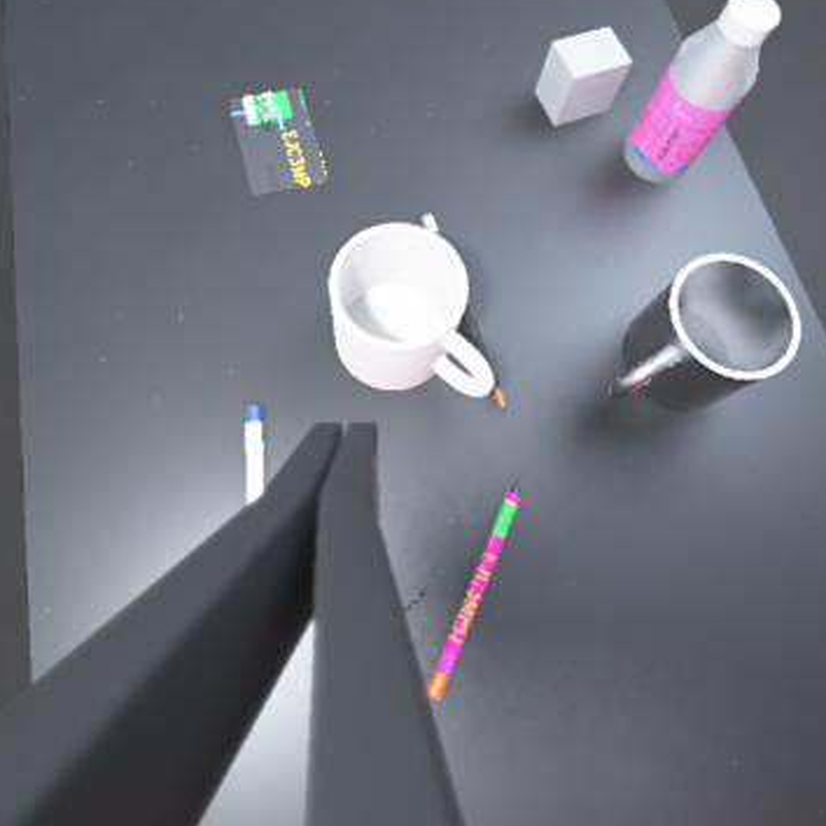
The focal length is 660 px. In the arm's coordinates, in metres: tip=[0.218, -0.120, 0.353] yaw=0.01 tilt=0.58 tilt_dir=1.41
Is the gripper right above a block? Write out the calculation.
Block: pixel (582, 75)
Going straight down, the gripper lands at: (357, 552)
Offset right in the image ≈ 0.140 m
Offset up in the image ≈ 0.318 m
Image right, in the arm's axes = (cos(yaw), sin(yaw)) = (cos(0.01), sin(0.01)) = (1.000, 0.010)
Image up, in the arm's axes = (-sin(yaw), cos(yaw)) = (-0.010, 1.000)
Move = offset right × image right + offset up × image up = 0.140 × (1.000, 0.010) + 0.318 × (-0.010, 1.000) = (0.137, 0.319) m
Target = tip + move = (0.218, -0.120) + (0.137, 0.319) = (0.355, 0.199) m
Length of the move = √(0.137² + 0.319²) = 0.347 m
Lined up (within 0.02 m)? 0.347 ≥ 0.02, so no
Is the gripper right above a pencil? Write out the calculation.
Pencil: pixel (255, 451)
Going straight down, the gripper lands at: (357, 552)
Offset right in the image ≈ -0.062 m
Offset up in the image ≈ 0.056 m
Image right, in the arm's axes = (cos(yaw), sin(yaw)) = (cos(0.01), sin(0.01)) = (1.000, 0.010)
Image up, in the arm's axes = (-sin(yaw), cos(yaw)) = (-0.010, 1.000)
Move = offset right × image right + offset up × image up = -0.062 × (1.000, 0.010) + 0.056 × (-0.010, 1.000) = (-0.063, 0.055) m
Target = tip + move = (0.218, -0.120) + (-0.063, 0.055) = (0.155, -0.065) m
Length of the move = √((-0.063)² + 0.055²) = 0.084 m
Lined up (within 0.02 m)? 0.084 ≥ 0.02, so no
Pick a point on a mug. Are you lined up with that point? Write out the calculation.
Mug: pixel (402, 306)
Going straight down, the gripper lands at: (357, 552)
Offset right in the image ≈ 0.022 m
Offset up in the image ≈ 0.155 m
Image right, in the arm's axes = (cos(yaw), sin(yaw)) = (cos(0.01), sin(0.01)) = (1.000, 0.010)
Image up, in the arm's axes = (-sin(yaw), cos(yaw)) = (-0.010, 1.000)
Move = offset right × image right + offset up × image up = 0.022 × (1.000, 0.010) + 0.155 × (-0.010, 1.000) = (0.020, 0.155) m
Target = tip + move = (0.218, -0.120) + (0.020, 0.155) = (0.238, 0.035) m
Length of the move = √(0.020² + 0.155²) = 0.156 m
Lined up (within 0.02 m)? 0.156 ≥ 0.02, so no
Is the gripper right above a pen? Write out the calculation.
Pen: pixel (474, 593)
Going straight down, the gripper lands at: (357, 552)
Offset right in the image ≈ 0.068 m
Offset up in the image ≈ -0.022 m
Image right, in the arm's axes = (cos(yaw), sin(yaw)) = (cos(0.01), sin(0.01)) = (1.000, 0.010)
Image up, in the arm's axes = (-sin(yaw), cos(yaw)) = (-0.010, 1.000)
Move = offset right × image right + offset up × image up = 0.068 × (1.000, 0.010) + (-0.022) × (-0.010, 1.000) = (0.068, -0.021) m
Target = tip + move = (0.218, -0.120) + (0.068, -0.021) = (0.286, -0.141) m
Length of the move = √(0.068² + (-0.021)²) = 0.071 m
Lined up (within 0.02 m)? 0.071 ≥ 0.02, so no
